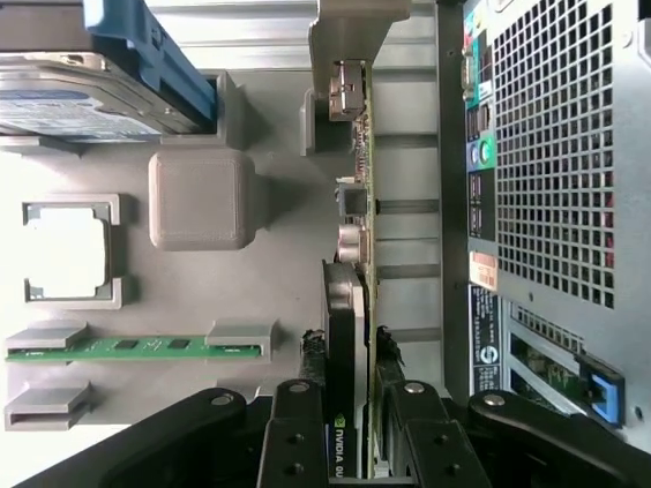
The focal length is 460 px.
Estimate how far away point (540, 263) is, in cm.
18.2
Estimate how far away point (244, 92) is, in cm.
26.8
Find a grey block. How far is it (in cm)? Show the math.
Location: (206, 190)
Endpoints: (207, 148), (207, 249)
Size in the image = 249 - 148 = 101 px
Real size ~ 2.9 cm
Distance from the camera = focal length * real size / size in the image = 460 * 2.9 / 101 = 13.2 cm
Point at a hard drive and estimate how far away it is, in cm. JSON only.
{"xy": [67, 58], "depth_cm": 12.0}
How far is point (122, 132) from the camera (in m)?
0.226
